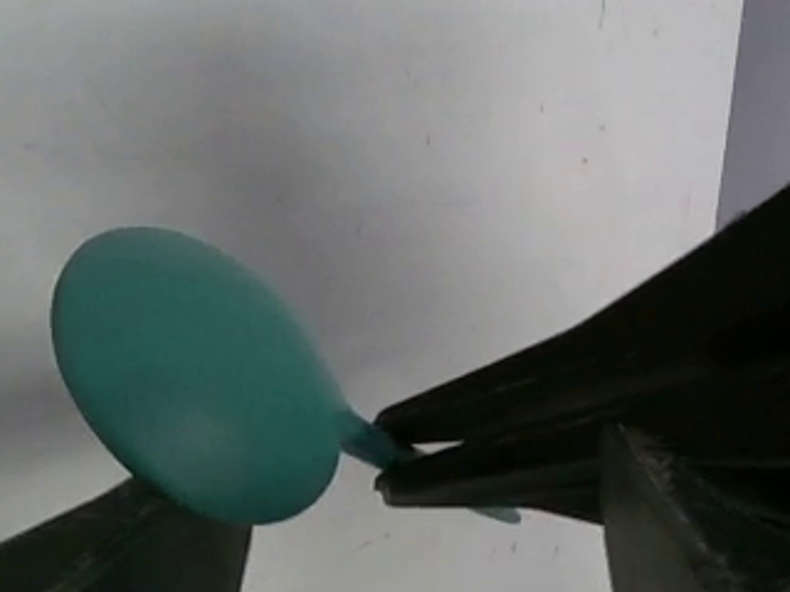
the teal spoon span across: 1.7 in.
the teal spoon depth: 4.5 in.
